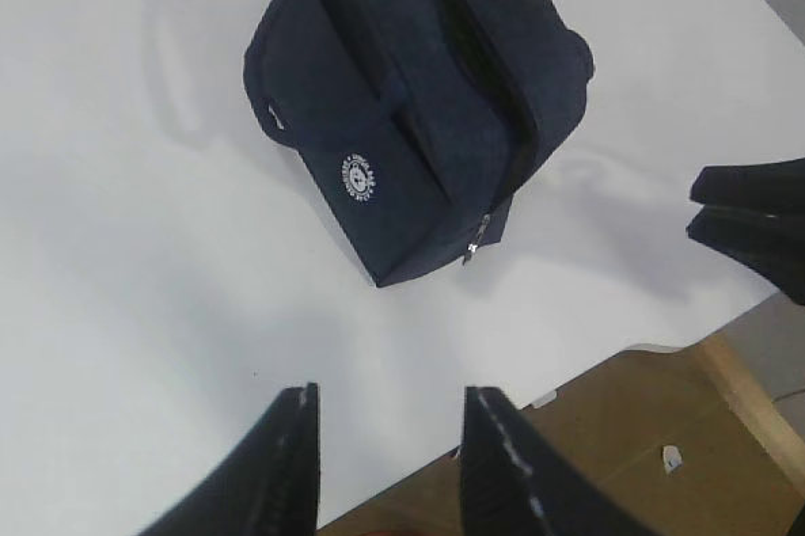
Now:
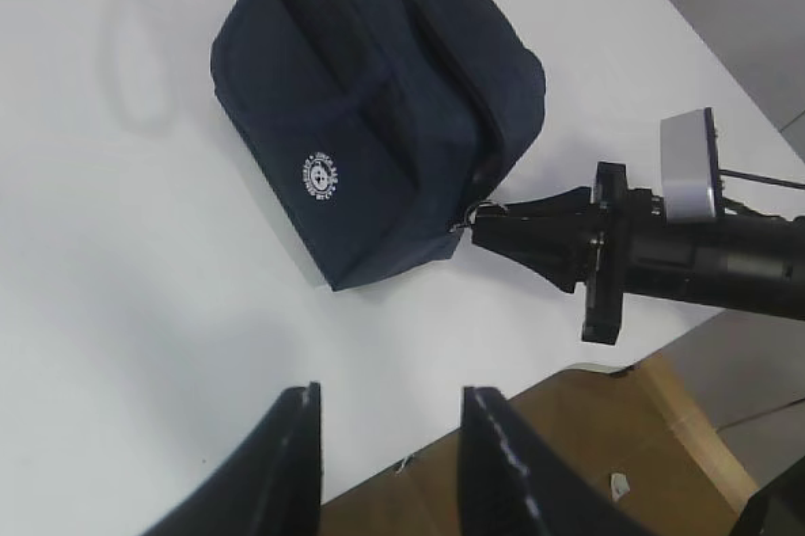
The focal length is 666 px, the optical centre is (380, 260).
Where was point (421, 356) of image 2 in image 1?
[470, 344]
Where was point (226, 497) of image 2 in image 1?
on the gripper
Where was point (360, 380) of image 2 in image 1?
[410, 370]
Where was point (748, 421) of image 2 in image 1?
out of view
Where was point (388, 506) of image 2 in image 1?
[438, 482]
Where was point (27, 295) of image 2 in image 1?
[86, 297]
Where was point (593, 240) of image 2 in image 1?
moved
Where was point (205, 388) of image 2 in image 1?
[260, 383]
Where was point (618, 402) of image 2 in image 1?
[669, 374]
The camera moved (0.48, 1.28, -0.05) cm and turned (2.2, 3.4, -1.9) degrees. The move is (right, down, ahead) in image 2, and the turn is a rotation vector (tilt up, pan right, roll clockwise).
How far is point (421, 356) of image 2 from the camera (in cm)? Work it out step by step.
Same point in image 1: (470, 344)
Lens distortion: small
With the camera's turn undone = (470, 344) rotated by (-2.2, -3.4, 1.9) degrees = (427, 372)
Shift in y = 372 − 356 = 16 px
Pixels from centre = 372 − 260 = 112 px
Depth = (focal length × move down − pixels from centre × move ahead) ÷ shift = (666 × 1.28 − 112 × (-0.05)) ÷ 16 = (852.48 − (-5.6)) ÷ 16 = 858.08 ÷ 16 = 53.6 cm
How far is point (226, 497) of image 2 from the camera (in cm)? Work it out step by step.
Same point in image 1: it moves with the camera, so can't triangulate
Depth ≈ 8.1 cm
